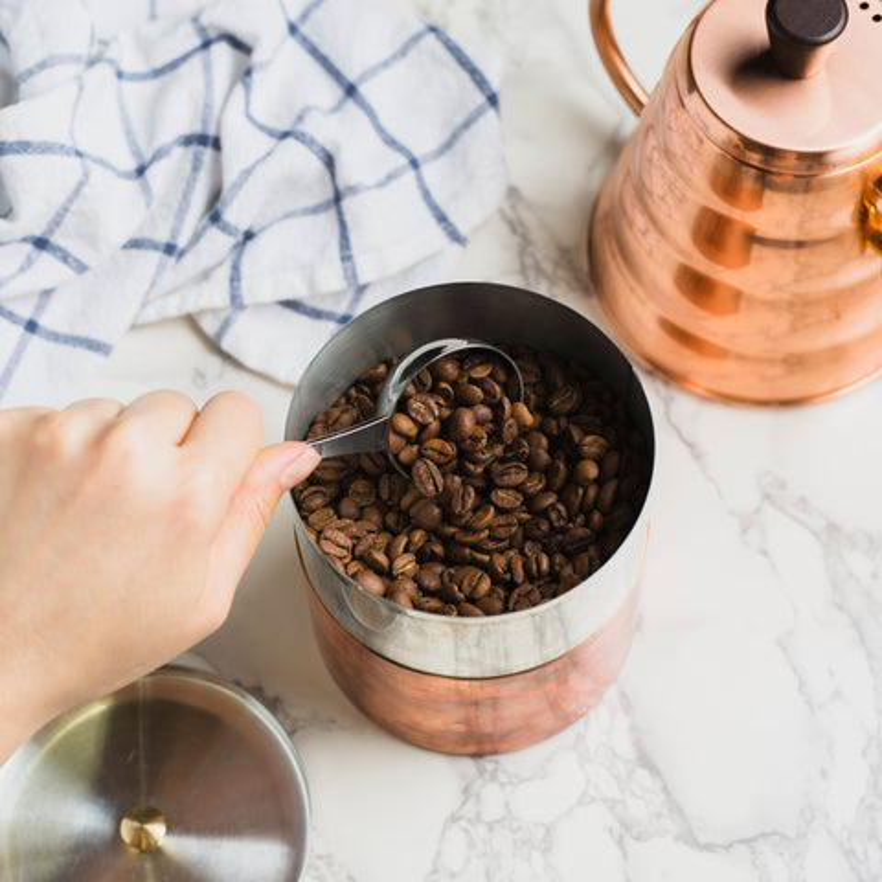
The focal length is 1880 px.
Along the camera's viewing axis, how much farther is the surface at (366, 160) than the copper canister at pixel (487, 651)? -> approx. 12.6 centimeters
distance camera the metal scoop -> approx. 55.6 centimeters
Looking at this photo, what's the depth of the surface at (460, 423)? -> approx. 54.5 centimeters
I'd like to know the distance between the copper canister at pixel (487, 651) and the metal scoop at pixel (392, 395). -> approx. 9.0 centimeters
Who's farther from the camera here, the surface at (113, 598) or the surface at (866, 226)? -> the surface at (866, 226)
